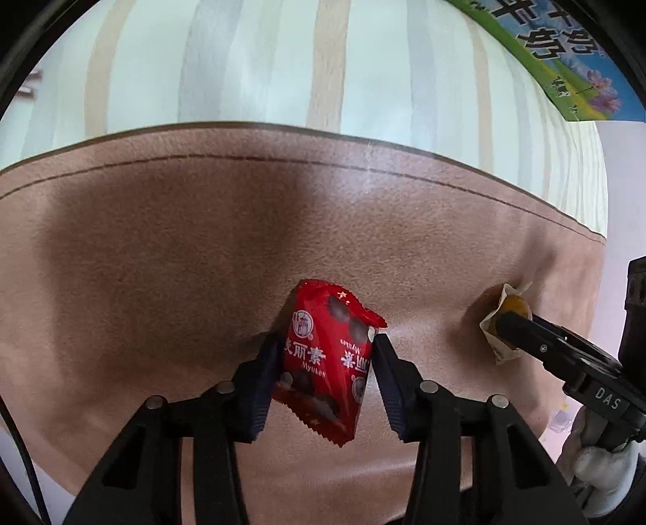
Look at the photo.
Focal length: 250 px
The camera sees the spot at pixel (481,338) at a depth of 14.0 cm.
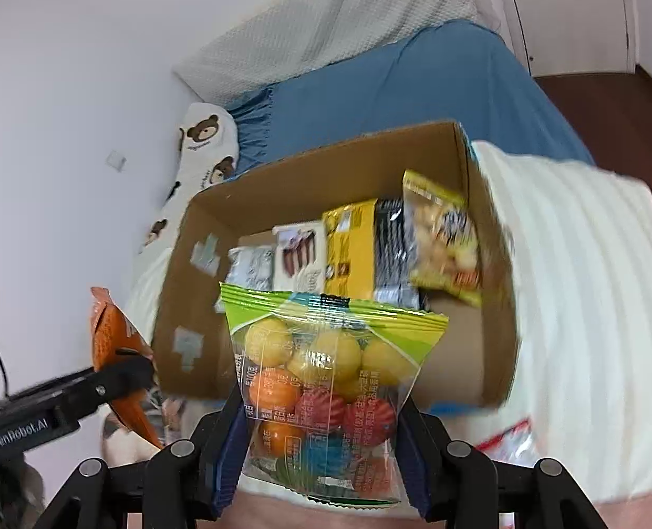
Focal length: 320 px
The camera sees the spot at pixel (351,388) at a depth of 9.2 cm.
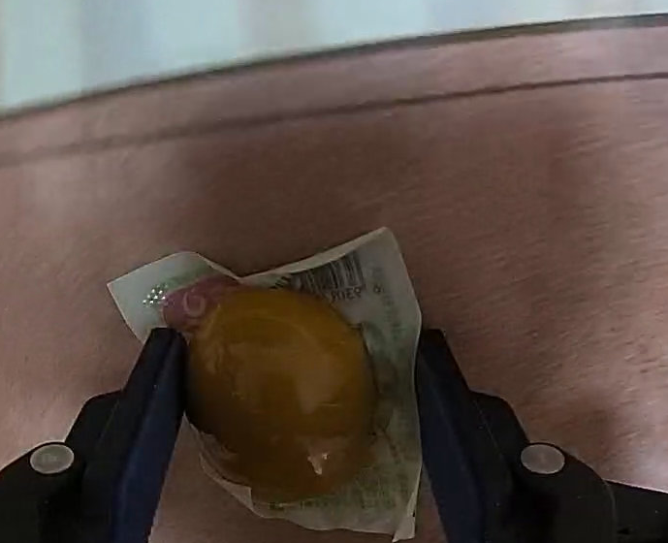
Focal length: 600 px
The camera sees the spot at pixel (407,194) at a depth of 12.5 cm.
